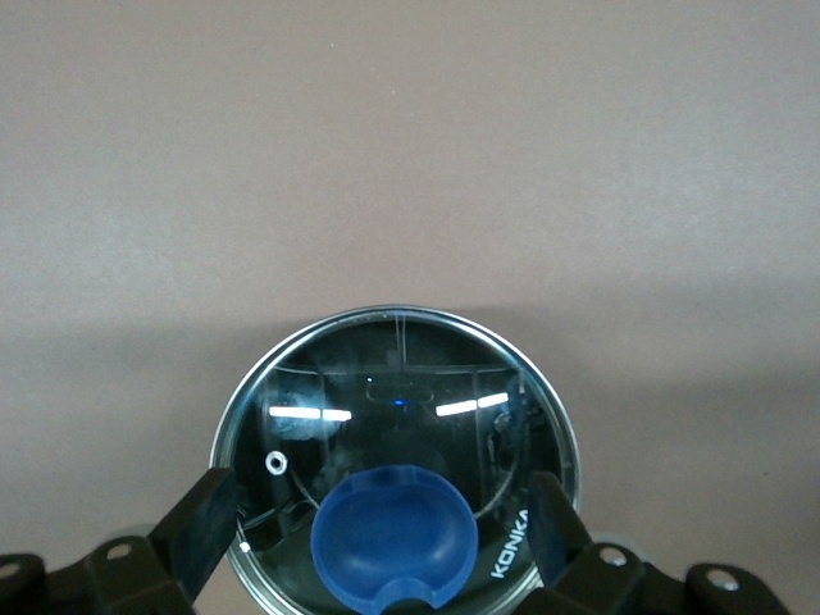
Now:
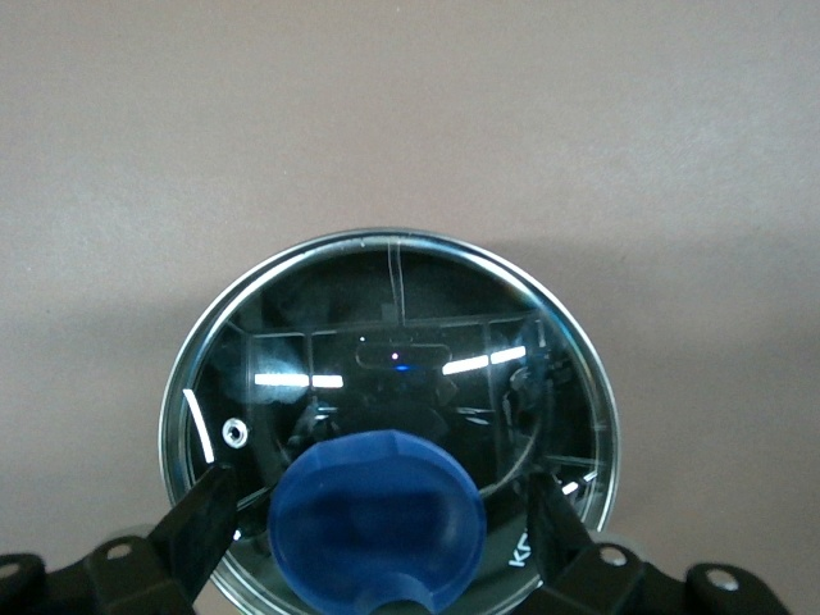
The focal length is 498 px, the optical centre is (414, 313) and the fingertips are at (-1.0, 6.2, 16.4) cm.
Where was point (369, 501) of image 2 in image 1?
[386, 520]
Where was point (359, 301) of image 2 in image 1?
[368, 349]
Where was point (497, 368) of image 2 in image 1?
[484, 411]
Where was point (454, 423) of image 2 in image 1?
[448, 457]
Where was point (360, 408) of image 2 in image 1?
[376, 444]
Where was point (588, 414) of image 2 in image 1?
[556, 454]
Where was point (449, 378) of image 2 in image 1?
[444, 419]
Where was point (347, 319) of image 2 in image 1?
[358, 363]
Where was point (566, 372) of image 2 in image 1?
[540, 418]
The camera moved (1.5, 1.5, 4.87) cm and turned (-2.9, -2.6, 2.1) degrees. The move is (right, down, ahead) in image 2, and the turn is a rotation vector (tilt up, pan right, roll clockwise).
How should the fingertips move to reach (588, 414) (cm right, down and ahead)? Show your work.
In image 1: (556, 454)
Lens distortion: small
Without the rotation = (556, 454) rotated by (2.9, 2.6, -2.1) degrees = (583, 423)
Parallax in y = 423 - 414 = 9 px, too small to triangulate
Depth ≈ 17.7 cm
Right of the camera = (x - centre x) · depth / focal length = (588 - 414) · 17.7 / 498 = 6.2 cm
Down from the camera = (y - centre y) · depth / focal length = (414 - 313) · 17.7 / 498 = 3.6 cm
Offset = (right, down, depth) - fingertips = (6.2, 3.6, 17.7) - (-1.0, 6.2, 16.4) = (7.2, -2.6, 1.3) cm
Between the fingers? no
